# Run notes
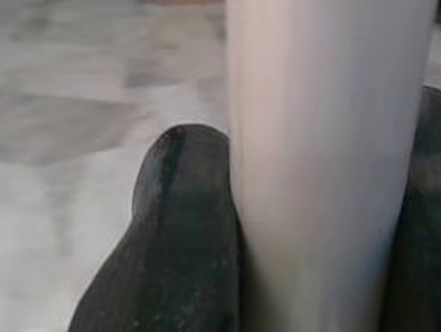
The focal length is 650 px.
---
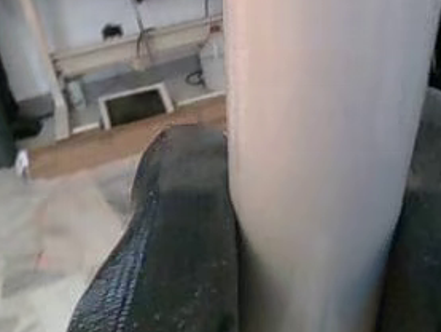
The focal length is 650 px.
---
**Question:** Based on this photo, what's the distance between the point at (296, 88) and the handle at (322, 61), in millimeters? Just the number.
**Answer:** 4

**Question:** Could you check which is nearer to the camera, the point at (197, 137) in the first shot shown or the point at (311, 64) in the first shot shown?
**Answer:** point at (311, 64) in the first shot shown

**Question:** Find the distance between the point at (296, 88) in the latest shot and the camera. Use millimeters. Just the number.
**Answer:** 61

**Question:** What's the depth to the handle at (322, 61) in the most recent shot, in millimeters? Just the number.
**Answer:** 59

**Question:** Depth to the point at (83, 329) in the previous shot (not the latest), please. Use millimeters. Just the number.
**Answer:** 65

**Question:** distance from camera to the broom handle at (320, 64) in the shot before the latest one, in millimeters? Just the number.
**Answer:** 60

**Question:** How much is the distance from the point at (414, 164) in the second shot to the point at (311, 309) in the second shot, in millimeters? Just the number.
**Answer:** 22

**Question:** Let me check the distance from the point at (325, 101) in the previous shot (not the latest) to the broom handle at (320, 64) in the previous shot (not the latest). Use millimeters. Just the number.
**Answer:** 4

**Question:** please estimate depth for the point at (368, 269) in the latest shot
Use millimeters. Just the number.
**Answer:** 75

